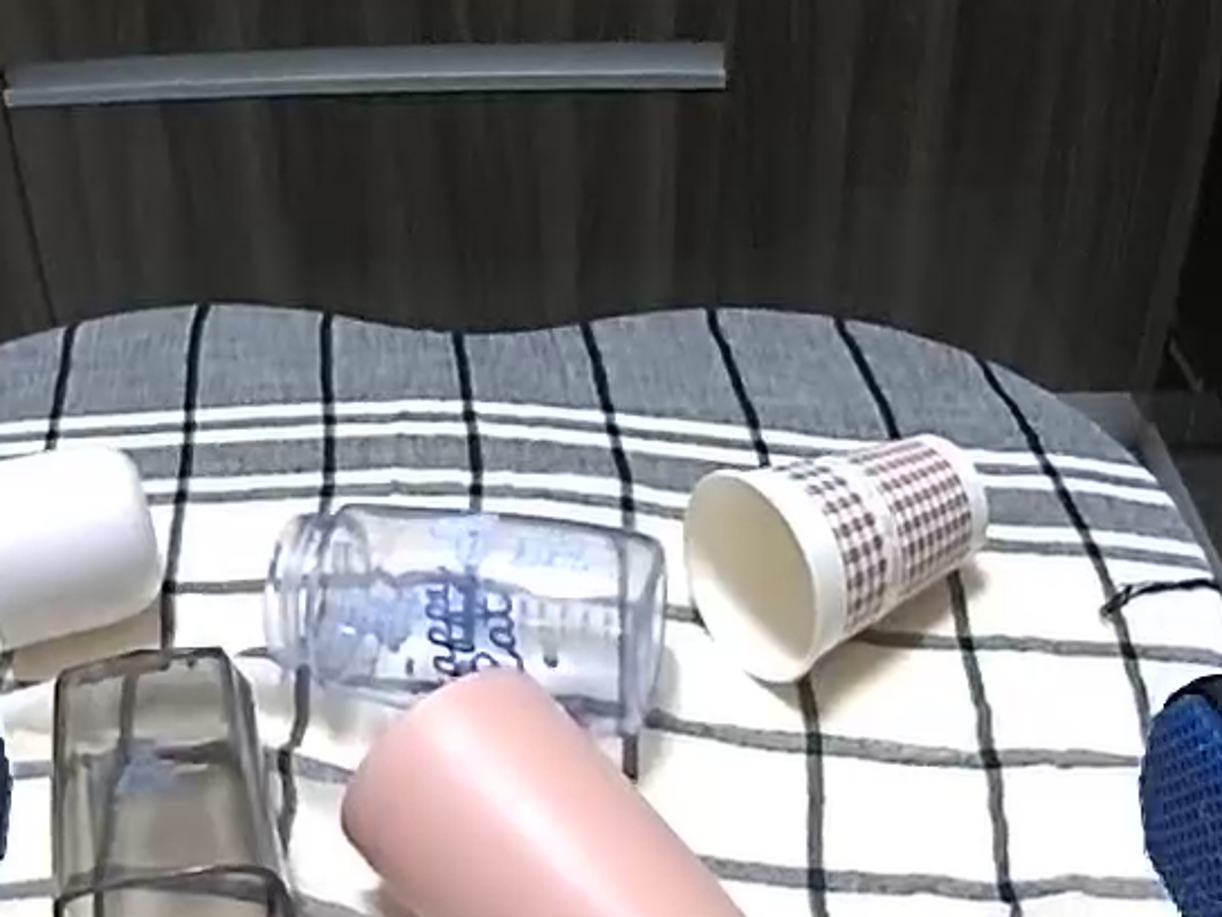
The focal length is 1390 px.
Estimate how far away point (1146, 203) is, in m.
1.121
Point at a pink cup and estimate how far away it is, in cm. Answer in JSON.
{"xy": [484, 805], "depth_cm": 35.0}
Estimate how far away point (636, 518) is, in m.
0.542
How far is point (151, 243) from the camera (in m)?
1.164
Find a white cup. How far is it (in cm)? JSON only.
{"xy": [59, 520], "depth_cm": 45.7}
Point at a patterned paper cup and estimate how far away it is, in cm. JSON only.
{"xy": [807, 551], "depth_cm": 43.2}
